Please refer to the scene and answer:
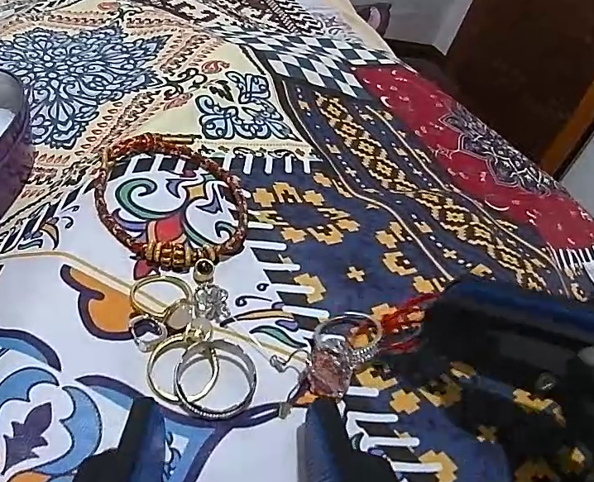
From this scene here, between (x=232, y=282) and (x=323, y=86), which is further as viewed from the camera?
(x=323, y=86)

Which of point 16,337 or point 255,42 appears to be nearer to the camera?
point 16,337

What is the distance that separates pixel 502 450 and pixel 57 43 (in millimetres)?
317

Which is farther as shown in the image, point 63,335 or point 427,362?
point 427,362

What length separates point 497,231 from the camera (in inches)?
9.16

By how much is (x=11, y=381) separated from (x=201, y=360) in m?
0.05

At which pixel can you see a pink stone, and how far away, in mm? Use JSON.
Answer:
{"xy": [334, 369], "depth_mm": 144}

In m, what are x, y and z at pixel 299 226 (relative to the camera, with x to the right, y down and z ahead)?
(0.001, -0.005, 0.190)

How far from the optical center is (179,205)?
17.4 cm

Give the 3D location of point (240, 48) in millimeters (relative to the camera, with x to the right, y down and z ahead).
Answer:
(-30, -112, 279)

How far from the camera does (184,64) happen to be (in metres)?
0.25

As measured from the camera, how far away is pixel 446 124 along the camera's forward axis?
33.6cm

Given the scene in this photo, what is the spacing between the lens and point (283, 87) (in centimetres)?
27.2

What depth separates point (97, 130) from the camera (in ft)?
0.73

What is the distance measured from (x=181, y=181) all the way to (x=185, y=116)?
4.6 cm

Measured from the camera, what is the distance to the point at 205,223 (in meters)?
0.17

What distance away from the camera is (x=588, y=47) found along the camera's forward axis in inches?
59.31

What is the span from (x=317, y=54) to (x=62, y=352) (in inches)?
11.12

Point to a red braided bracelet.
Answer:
(174,204)
